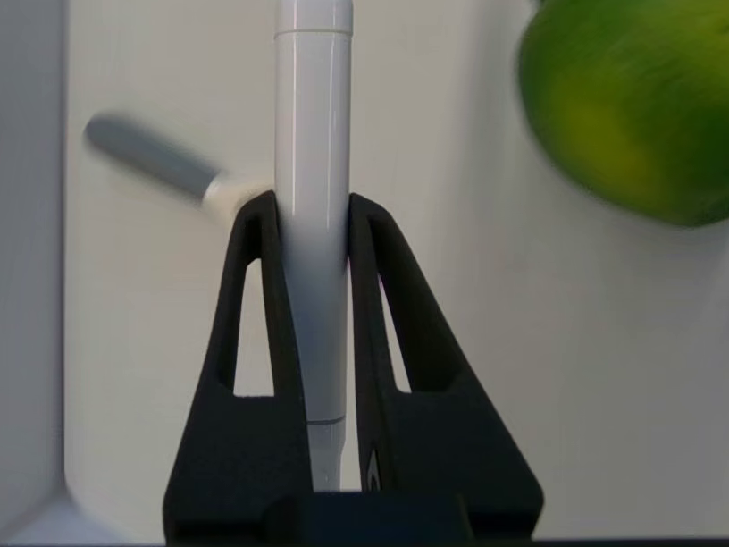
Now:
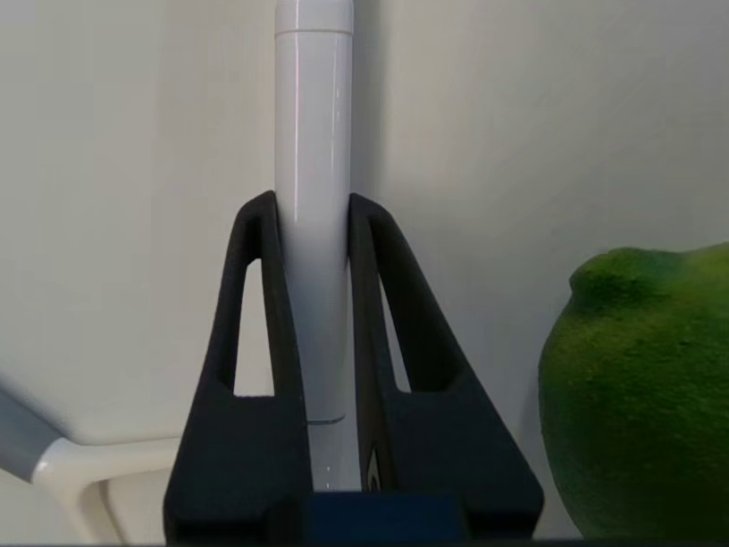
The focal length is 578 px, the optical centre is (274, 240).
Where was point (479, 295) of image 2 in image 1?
[495, 44]
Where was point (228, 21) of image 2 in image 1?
out of view
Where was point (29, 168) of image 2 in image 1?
[201, 0]
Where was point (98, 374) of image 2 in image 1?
[244, 140]
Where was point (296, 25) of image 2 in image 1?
moved
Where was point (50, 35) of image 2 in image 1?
out of view
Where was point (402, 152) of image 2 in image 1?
out of view
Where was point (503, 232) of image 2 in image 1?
out of view
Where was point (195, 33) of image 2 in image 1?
out of view
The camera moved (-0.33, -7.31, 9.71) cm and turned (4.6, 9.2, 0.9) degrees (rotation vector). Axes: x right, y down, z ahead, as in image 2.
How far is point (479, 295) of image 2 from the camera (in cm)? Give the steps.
Same point in image 1: (495, 44)
Lens distortion: small
Corrected for the turn = (495, 44) rotated by (-4.6, -9.2, -0.9) degrees = (388, 100)
Disparity in y = 100 − 295 = -195 px
Pixels from centre = 100 − 240 = -140 px
Depth = (focal length × move down − pixels from centre × move ahead) / disparity = (578 × (-7.31) − (-140) × 9.71) / (-195) = (-4225.18 − (-1359.4)) / (-195) = -2865.78 / (-195) = 14.7 cm
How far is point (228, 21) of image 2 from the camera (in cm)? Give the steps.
Same point in image 1: out of view, so can't triangulate
Depth by eye ≈ 15.8 cm
